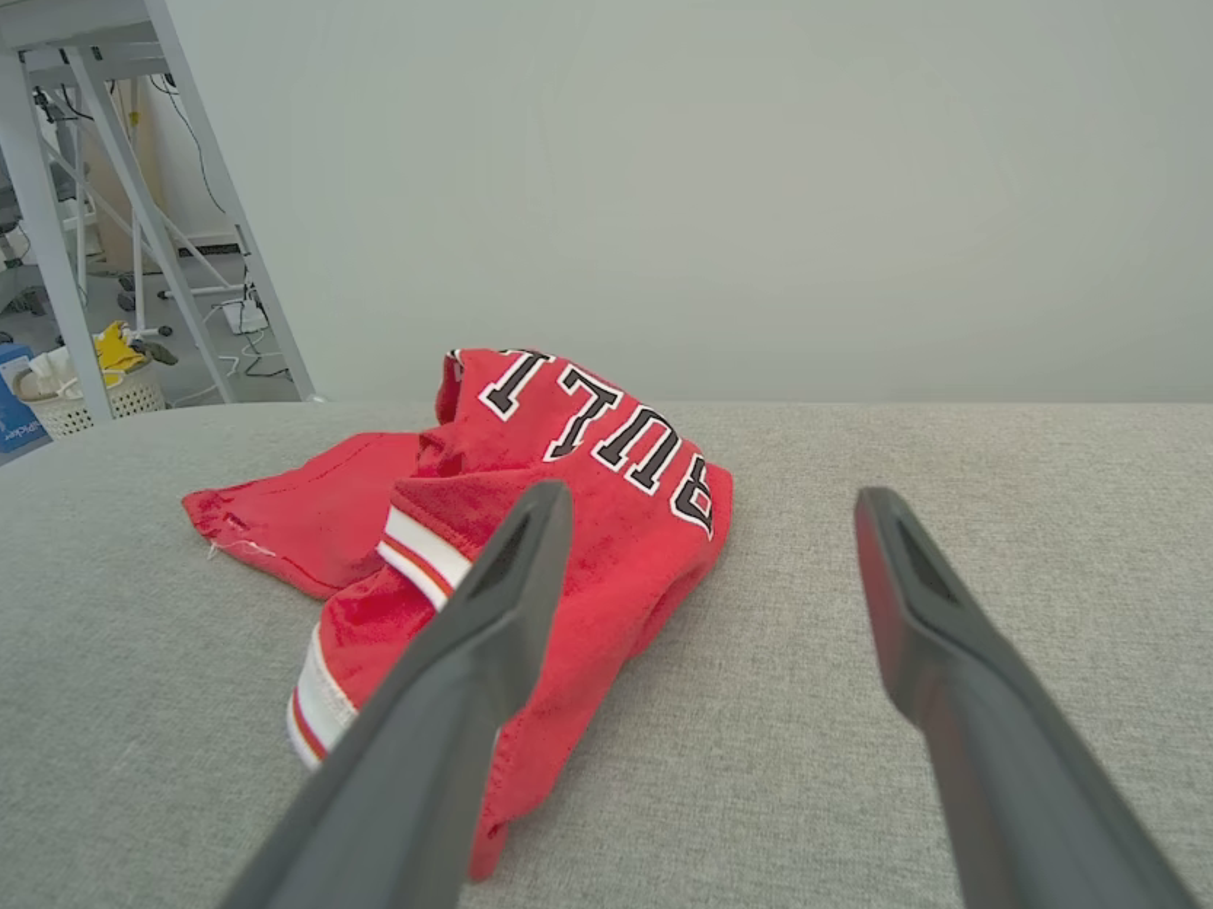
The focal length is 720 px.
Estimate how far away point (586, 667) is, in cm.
23.2
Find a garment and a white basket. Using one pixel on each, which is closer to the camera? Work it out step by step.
Garment: at (536, 424), depth: about 27.4 cm
White basket: at (57, 407), depth: about 138.3 cm
Comparison: 27.4 < 138.3
Closer: garment
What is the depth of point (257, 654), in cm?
30.5
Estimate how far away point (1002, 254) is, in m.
0.60
